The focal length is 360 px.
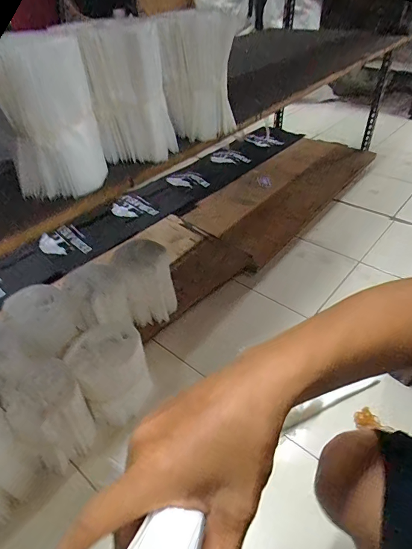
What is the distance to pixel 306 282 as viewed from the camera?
1297 millimetres

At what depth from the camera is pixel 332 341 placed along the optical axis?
0.826ft

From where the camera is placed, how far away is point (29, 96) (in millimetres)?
411

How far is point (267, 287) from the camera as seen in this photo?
53.85 inches

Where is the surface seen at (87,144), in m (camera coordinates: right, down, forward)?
(-0.158, -0.172, 0.481)

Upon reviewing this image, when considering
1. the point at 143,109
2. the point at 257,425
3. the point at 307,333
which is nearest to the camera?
the point at 257,425

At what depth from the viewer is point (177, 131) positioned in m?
0.630

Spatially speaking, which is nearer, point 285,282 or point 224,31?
point 224,31

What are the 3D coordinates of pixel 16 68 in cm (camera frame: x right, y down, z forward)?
(-20.4, -22.2, 39.0)

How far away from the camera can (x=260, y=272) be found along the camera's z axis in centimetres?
131.4

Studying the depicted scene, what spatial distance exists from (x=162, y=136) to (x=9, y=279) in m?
0.782

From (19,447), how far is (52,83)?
54.1 cm

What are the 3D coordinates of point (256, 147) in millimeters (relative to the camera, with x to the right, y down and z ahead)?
(274, -685, 1948)

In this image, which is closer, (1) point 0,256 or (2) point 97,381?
(2) point 97,381

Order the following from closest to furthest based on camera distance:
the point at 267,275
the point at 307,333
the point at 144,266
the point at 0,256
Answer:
1. the point at 307,333
2. the point at 144,266
3. the point at 0,256
4. the point at 267,275

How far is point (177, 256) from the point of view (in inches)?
39.28

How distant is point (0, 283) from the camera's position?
1.084 meters

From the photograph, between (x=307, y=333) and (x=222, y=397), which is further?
(x=307, y=333)

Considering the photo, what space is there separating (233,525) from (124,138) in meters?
0.509

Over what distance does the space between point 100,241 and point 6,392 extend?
63.9 cm

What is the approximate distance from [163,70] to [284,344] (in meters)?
0.500

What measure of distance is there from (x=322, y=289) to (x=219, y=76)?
0.890m

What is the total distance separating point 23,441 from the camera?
58.7 cm
